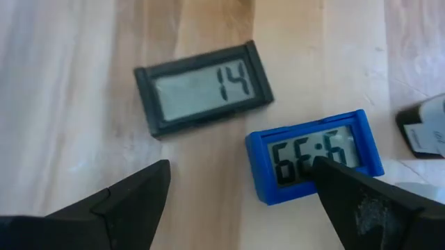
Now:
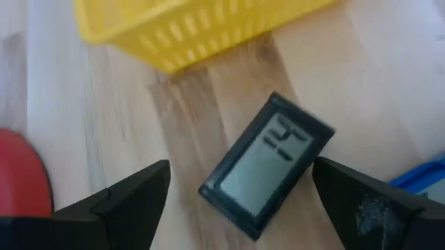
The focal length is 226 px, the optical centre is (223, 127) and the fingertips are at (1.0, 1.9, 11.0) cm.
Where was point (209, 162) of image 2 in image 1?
[149, 63]
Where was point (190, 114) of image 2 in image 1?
[149, 17]
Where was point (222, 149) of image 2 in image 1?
[168, 57]
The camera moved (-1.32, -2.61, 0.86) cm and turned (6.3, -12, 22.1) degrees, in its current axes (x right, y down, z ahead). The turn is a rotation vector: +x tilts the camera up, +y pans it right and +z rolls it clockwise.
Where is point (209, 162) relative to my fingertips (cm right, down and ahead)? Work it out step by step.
Same point in image 1: (149, 63)
Lens distortion: small
With the camera's turn undone = (149, 63) rotated by (-6.3, 12, -22.1) degrees = (186, 113)
Shift in y = 113 - 162 = -49 px
Pixels from centre = 113 - 127 = -14 px
Depth = (focal length · move down - pixels from centre · move ahead) / shift = (226 · (-2.61) - (-14) · 0.86) / (-49) = (-589.86 - (-12.04)) / (-49) = -577.82 / (-49) = 11.8 cm
Right of the camera = (x - centre x) · depth / focal length = (209 - 223) · 11.8 / 226 = -0.7 cm
Down from the camera = (y - centre y) · depth / focal length = (162 - 127) · 11.8 / 226 = 1.8 cm
From the fingertips = (right, down, depth) - fingertips = (-0.7, 1.8, 11.8) - (1.0, 1.9, 11.0) = (-1.7, -0.1, 0.8) cm
Would the fingertips close on that exact spot? maybe
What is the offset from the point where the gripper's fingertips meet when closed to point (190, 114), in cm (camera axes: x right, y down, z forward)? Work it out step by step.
Same point in image 1: (149, 17)
Lens distortion: small
With the camera's turn undone = (149, 17) rotated by (-6.3, 12, -22.1) degrees = (172, 75)
Shift in y = 75 - 114 = -39 px
Pixels from centre = 75 - 127 = -52 px
Depth = (focal length · move down - pixels from centre · move ahead) / shift = (226 · (-2.61) - (-52) · 0.86) / (-39) = (-589.86 - (-44.72)) / (-39) = -545.14 / (-39) = 14.0 cm
Right of the camera = (x - centre x) · depth / focal length = (190 - 223) · 14.0 / 226 = -2.0 cm
Down from the camera = (y - centre y) · depth / focal length = (114 - 127) · 14.0 / 226 = -0.8 cm
From the fingertips = (right, down, depth) - fingertips = (-2.0, -0.8, 14.0) - (1.0, 1.9, 11.0) = (-3.0, -2.7, 3.0) cm
Would the fingertips close on that exact spot? no
